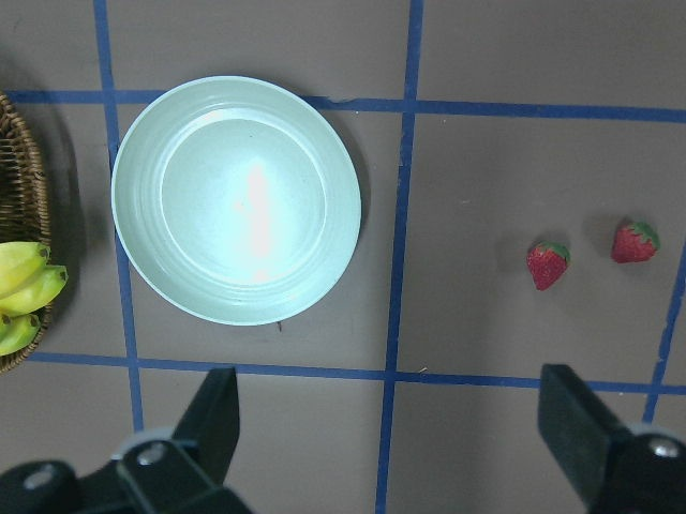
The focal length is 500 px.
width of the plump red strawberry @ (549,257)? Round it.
Looks like 3 cm.

